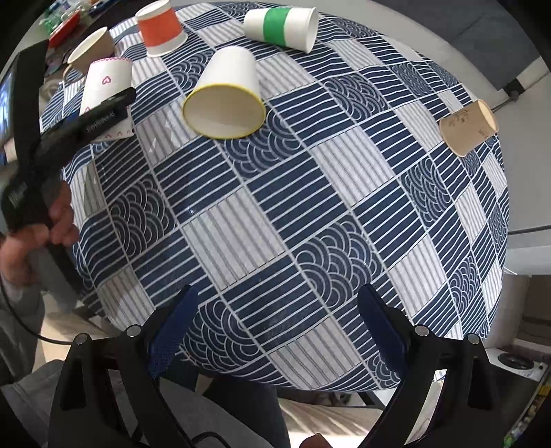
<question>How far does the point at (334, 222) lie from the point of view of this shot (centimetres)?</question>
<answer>roughly 20.2cm</answer>
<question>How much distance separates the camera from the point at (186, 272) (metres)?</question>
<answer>roughly 0.190m</answer>
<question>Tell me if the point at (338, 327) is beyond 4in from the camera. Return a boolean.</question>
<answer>true</answer>
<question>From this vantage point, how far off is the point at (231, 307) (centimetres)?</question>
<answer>roughly 18.8cm</answer>
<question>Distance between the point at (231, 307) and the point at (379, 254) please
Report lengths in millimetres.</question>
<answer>roughly 158mm</answer>
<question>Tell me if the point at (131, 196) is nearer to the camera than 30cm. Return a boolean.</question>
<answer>true</answer>
